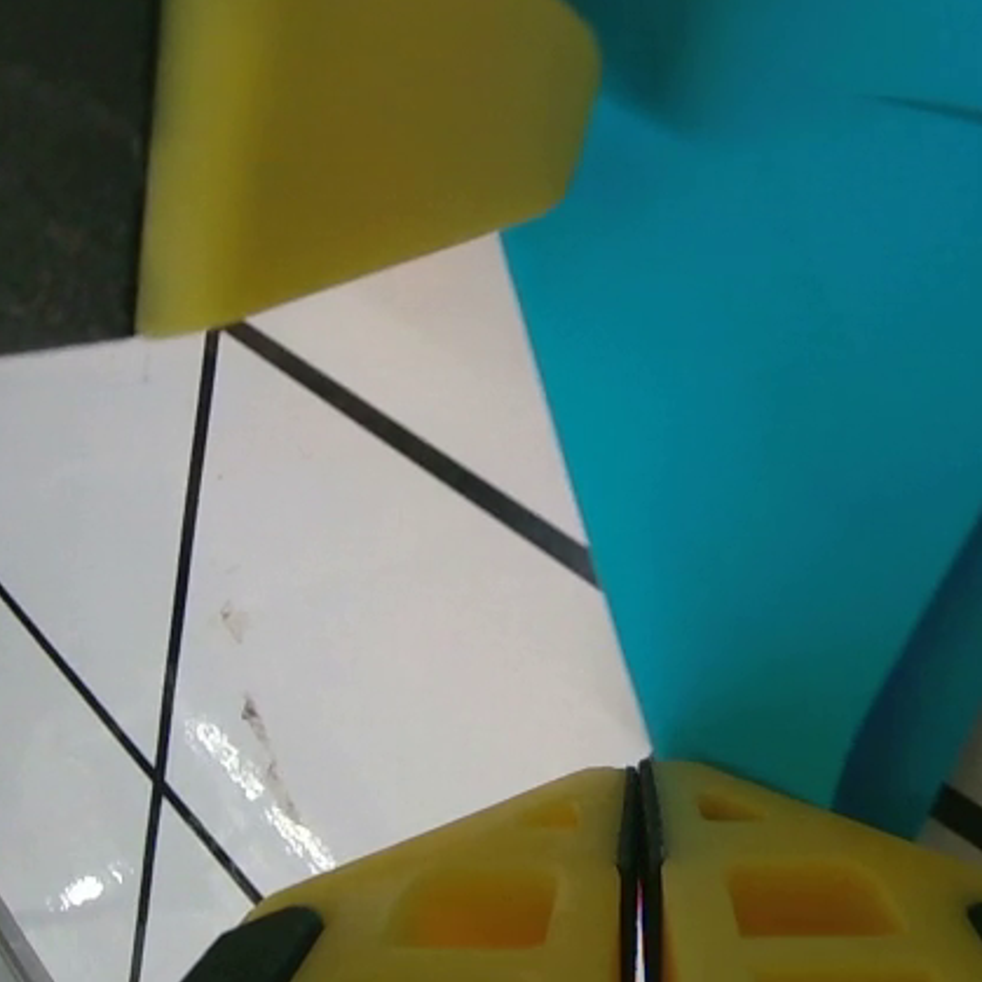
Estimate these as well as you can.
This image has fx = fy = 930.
How far must the arm move sideways so the gripper is aligned with the sheet at x=856, y=369 (inches)?
right 0.8

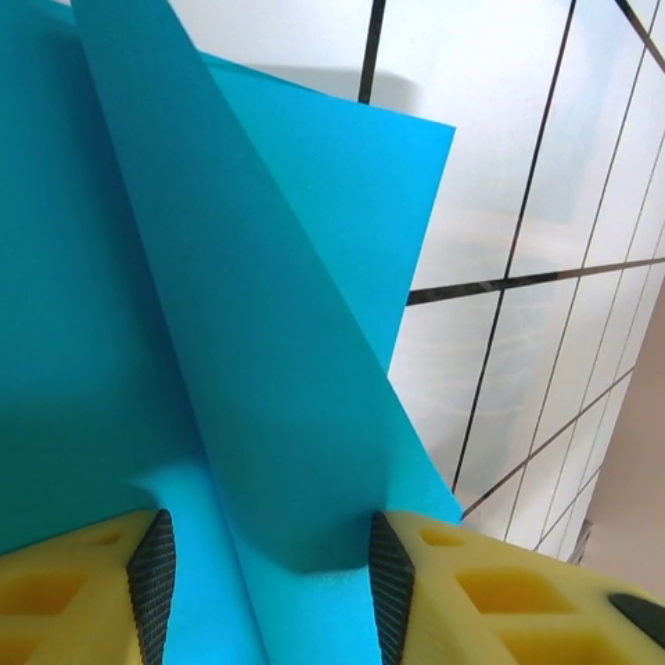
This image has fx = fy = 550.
How far must the arm move sideways so the gripper is aligned with the paper at x=238, y=347 (inches)?
left 0.2

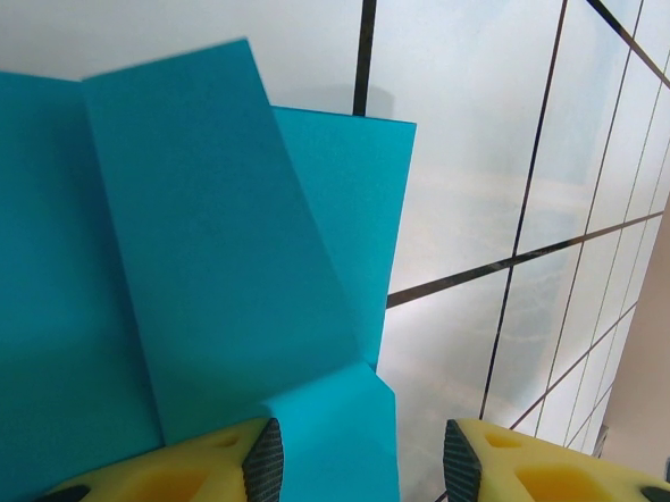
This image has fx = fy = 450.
How far must the arm move sideways so the gripper is aligned with the paper at x=222, y=251 (inches)?
left 0.9

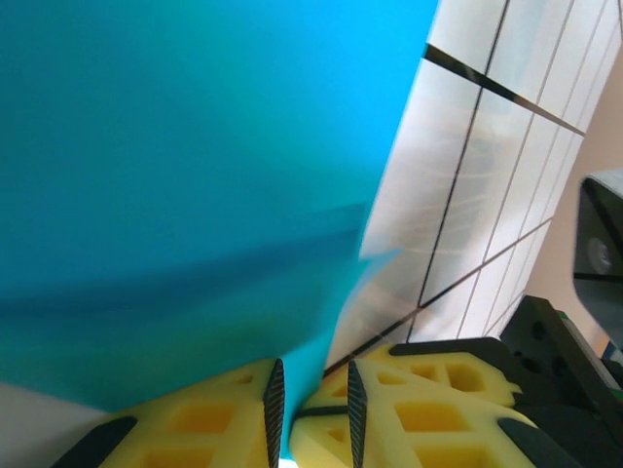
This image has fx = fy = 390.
How far must the arm move sideways so the gripper is aligned with the paper at x=195, y=175 (inches)?
left 0.8

